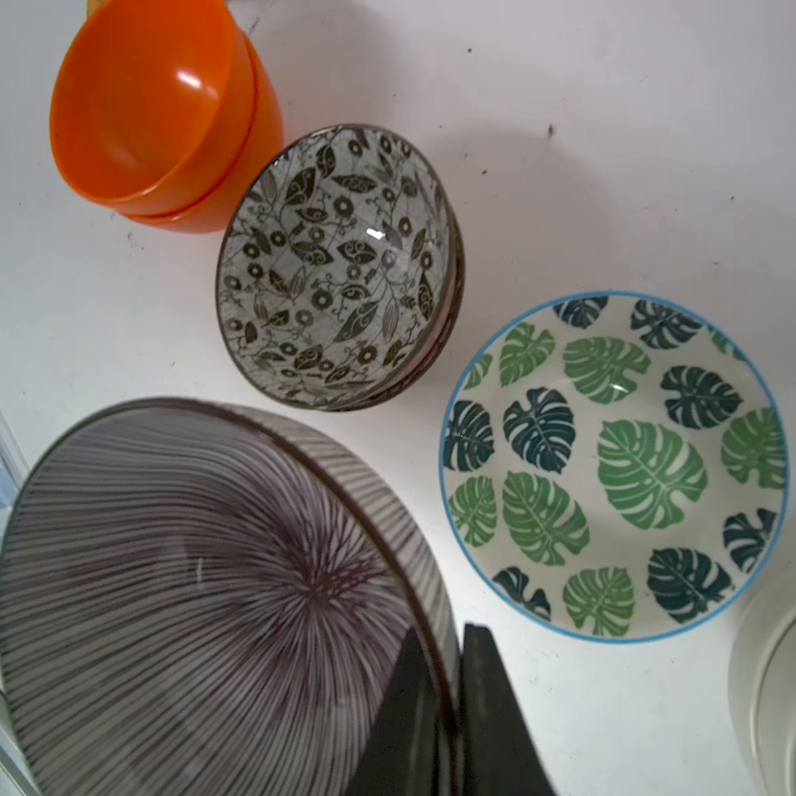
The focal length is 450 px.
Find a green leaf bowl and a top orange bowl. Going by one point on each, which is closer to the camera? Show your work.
Green leaf bowl: at (615, 462), depth ~ 20.7 cm
Top orange bowl: at (154, 81), depth ~ 25.2 cm
Compare the depths: 20.7 < 25.2
Closer: green leaf bowl
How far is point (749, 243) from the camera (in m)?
0.22
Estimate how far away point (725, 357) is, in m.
0.16
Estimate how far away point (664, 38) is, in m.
0.24
